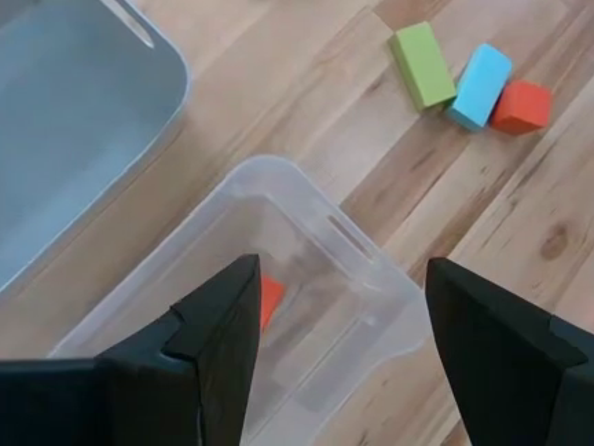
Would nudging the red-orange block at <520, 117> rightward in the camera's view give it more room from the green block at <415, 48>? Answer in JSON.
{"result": "yes"}
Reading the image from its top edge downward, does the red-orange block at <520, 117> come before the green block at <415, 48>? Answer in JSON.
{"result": "no"}
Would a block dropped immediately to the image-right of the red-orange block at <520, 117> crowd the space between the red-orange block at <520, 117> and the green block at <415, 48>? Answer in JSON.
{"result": "no"}
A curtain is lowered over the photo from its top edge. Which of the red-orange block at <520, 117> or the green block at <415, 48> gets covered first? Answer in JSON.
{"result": "the green block"}
